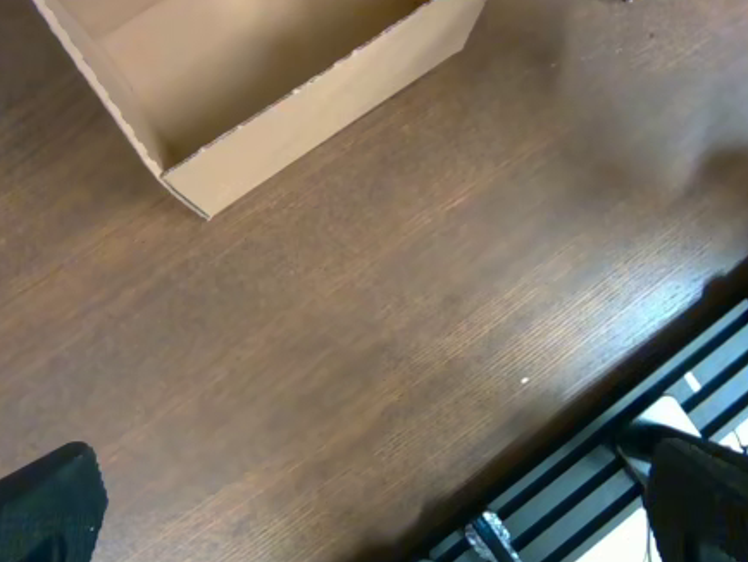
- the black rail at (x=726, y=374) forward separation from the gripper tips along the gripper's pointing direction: 21.3 centimetres
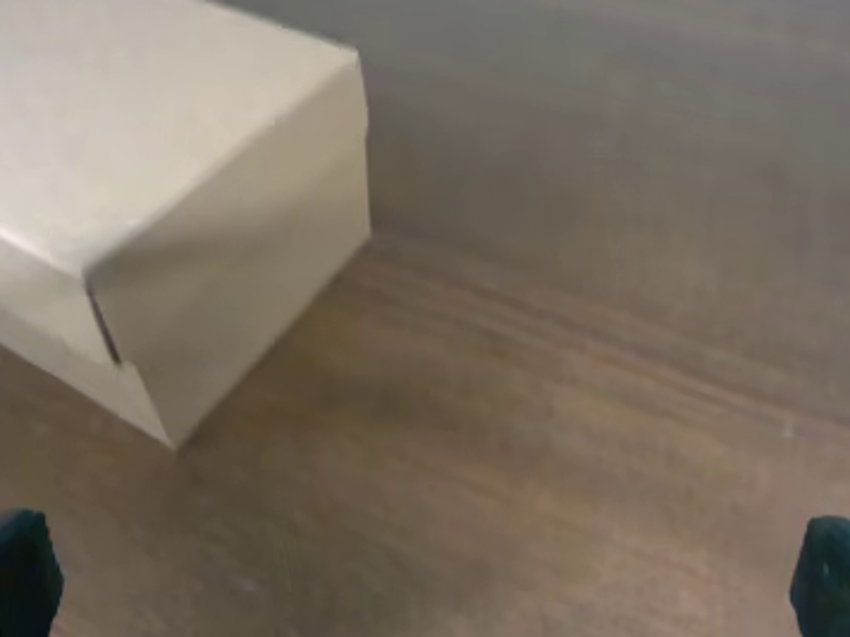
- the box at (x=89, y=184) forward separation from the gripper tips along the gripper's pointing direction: 15.2 centimetres
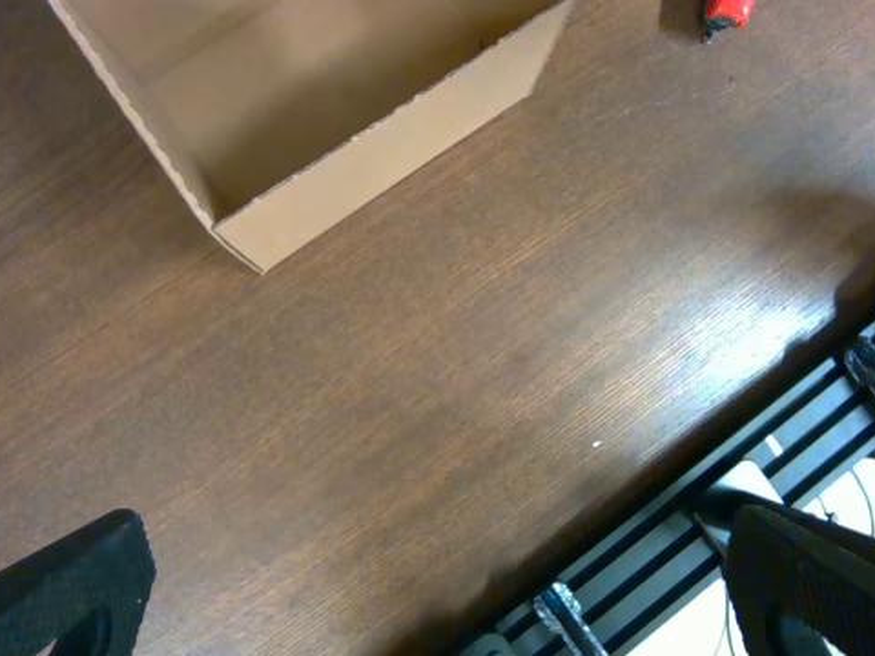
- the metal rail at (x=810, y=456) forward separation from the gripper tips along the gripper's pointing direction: 20.7 centimetres
